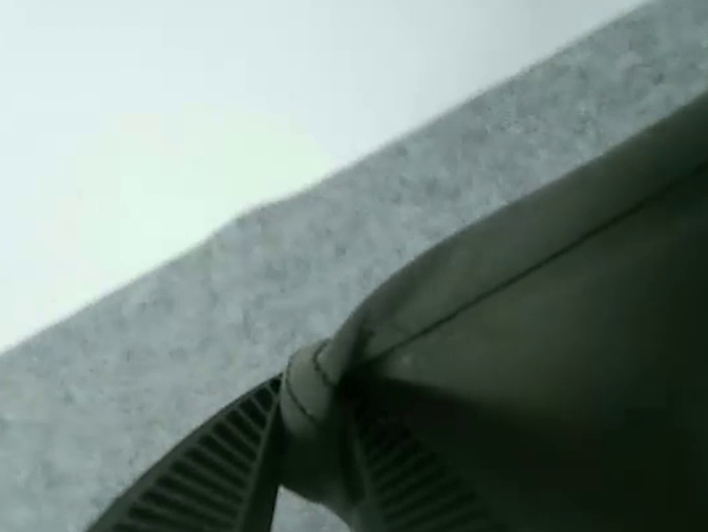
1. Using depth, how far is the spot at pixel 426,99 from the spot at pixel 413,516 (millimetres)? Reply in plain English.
That's roughly 228 millimeters.
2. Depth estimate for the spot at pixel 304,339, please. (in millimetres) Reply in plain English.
The camera is 256 millimeters from the spot at pixel 304,339.
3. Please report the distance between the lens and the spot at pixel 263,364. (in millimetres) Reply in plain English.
260 millimeters from the camera.
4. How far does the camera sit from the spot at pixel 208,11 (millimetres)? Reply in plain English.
I'd say 236 millimeters.
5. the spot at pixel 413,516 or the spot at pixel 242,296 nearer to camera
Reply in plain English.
That's the spot at pixel 413,516.
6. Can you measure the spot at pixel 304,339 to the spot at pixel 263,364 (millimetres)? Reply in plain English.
About 22 millimeters apart.
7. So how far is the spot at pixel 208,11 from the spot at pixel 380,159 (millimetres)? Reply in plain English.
Estimated: 103 millimeters.
